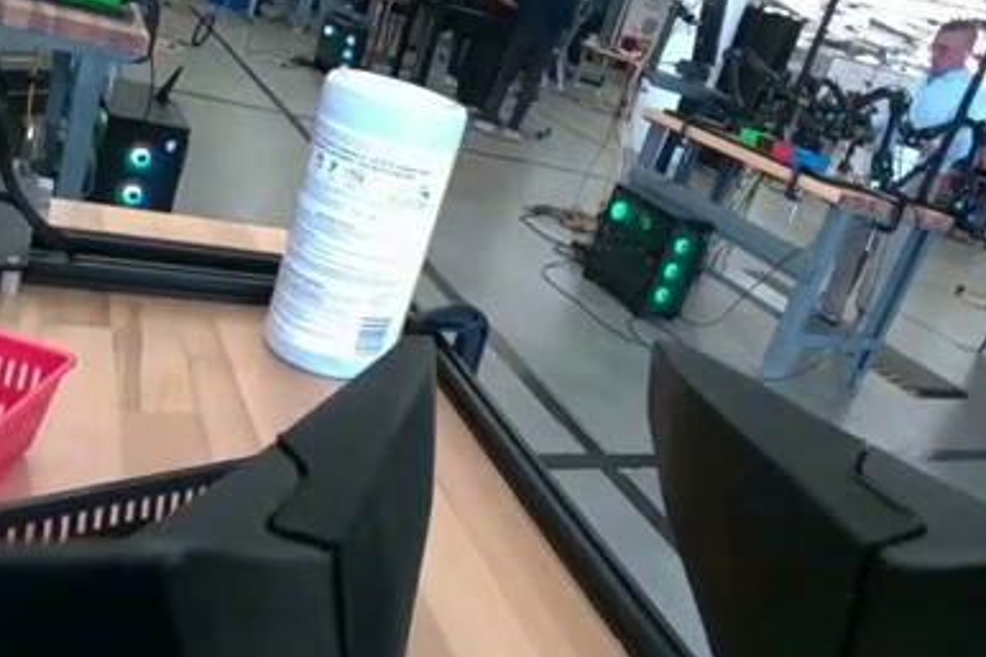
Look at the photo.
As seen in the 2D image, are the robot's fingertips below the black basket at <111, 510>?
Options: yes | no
no
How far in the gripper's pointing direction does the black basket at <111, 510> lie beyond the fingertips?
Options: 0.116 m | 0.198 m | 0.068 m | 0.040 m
0.198 m
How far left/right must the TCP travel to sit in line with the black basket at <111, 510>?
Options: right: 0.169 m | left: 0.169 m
left: 0.169 m
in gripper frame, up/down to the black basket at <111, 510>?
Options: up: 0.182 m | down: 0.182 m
down: 0.182 m
